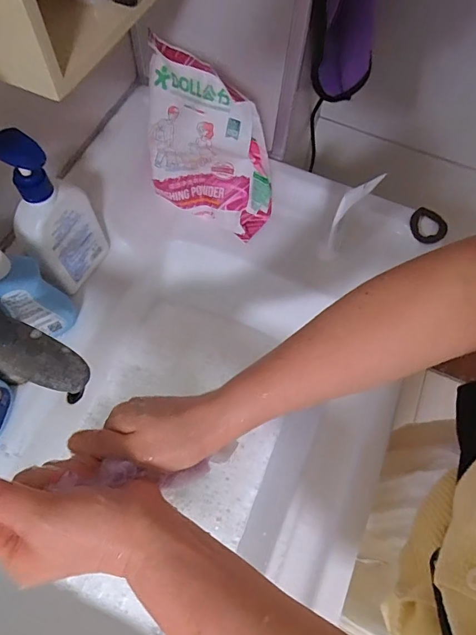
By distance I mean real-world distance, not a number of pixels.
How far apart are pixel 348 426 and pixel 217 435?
8.26 inches

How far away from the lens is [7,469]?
0.48 m

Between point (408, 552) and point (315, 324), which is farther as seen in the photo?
point (408, 552)

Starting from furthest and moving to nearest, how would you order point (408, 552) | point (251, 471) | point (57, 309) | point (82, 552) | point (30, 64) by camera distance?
1. point (251, 471)
2. point (57, 309)
3. point (408, 552)
4. point (30, 64)
5. point (82, 552)

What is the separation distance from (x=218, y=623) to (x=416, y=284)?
0.793 feet

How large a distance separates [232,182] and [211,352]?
0.751 feet

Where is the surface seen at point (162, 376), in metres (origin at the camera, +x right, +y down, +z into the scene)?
(-0.103, 0.081, 0.574)

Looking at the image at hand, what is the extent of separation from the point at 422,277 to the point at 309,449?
249mm

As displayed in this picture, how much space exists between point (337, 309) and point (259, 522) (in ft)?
0.93

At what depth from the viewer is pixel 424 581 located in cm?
33.0

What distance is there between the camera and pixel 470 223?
2.737 feet

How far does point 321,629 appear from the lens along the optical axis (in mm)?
253

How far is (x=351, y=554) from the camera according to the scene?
0.41 meters

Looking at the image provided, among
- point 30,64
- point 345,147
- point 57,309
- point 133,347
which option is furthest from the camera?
point 345,147

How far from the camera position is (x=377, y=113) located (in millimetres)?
725

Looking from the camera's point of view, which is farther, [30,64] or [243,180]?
[243,180]

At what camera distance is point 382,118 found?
73.0 cm

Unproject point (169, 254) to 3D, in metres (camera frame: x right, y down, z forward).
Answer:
(-0.094, -0.087, 0.577)

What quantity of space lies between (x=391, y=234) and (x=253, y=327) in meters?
0.23

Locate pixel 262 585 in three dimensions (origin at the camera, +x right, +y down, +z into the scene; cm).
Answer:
(1.5, 17.0, 26.5)

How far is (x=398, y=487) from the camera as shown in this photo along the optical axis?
0.44 metres

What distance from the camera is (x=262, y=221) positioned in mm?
584

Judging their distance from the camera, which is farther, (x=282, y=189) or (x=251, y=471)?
(x=282, y=189)
